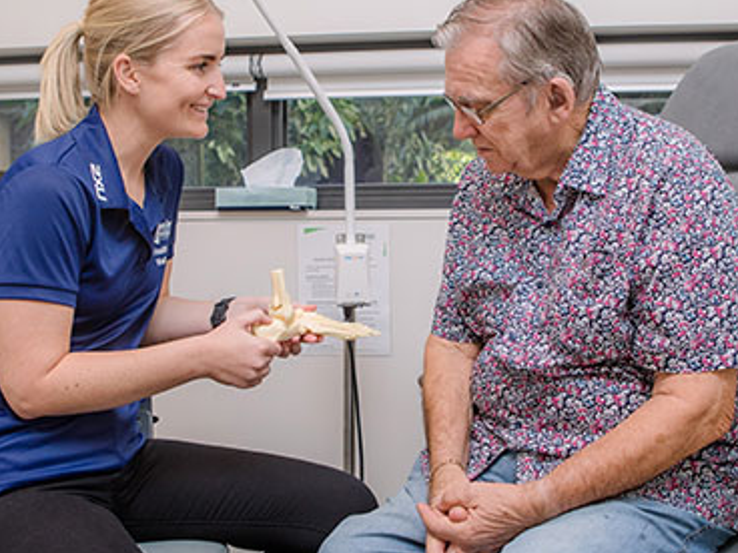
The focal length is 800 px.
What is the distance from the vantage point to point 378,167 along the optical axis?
1.92 metres

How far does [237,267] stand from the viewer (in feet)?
5.88

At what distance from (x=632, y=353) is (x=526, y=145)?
0.30 metres

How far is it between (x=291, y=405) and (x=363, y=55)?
793mm

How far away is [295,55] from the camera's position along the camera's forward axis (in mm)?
1444

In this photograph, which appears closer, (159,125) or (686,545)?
(686,545)

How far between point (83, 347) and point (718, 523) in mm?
874

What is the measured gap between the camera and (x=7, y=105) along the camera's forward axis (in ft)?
6.76

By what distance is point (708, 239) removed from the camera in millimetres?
936

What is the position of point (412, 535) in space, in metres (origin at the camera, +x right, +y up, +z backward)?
(0.06, -0.34, -1.05)

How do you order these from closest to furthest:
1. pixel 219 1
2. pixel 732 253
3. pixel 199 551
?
pixel 732 253, pixel 199 551, pixel 219 1

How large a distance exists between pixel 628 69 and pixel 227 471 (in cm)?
115

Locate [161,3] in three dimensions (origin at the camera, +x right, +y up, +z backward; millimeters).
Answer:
(-293, 388, -1131)

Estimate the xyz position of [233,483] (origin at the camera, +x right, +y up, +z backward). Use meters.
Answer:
(-0.20, -0.31, -1.22)

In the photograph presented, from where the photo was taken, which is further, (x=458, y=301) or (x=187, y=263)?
(x=187, y=263)

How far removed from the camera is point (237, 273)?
1793 mm

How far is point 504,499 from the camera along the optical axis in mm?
973

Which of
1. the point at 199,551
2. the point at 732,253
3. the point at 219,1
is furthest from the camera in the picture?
the point at 219,1

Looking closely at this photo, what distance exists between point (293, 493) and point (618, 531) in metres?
0.50

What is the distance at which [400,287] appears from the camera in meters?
1.75

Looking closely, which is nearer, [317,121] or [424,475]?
[424,475]

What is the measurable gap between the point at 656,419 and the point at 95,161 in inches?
31.6

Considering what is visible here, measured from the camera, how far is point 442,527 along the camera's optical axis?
985 mm
